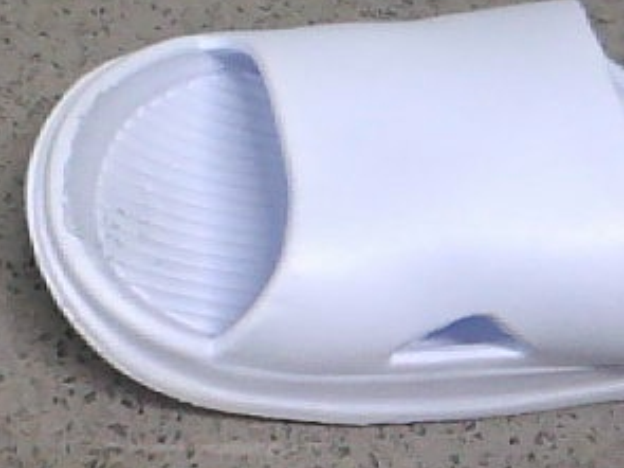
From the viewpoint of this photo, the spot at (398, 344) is 0.210 m away.
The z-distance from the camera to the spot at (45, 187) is 0.204 m.
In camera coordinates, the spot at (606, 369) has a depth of 0.235 m.
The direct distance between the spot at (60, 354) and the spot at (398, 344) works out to 0.072 m.
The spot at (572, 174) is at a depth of 0.217 m.
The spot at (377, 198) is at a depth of 0.211 m.
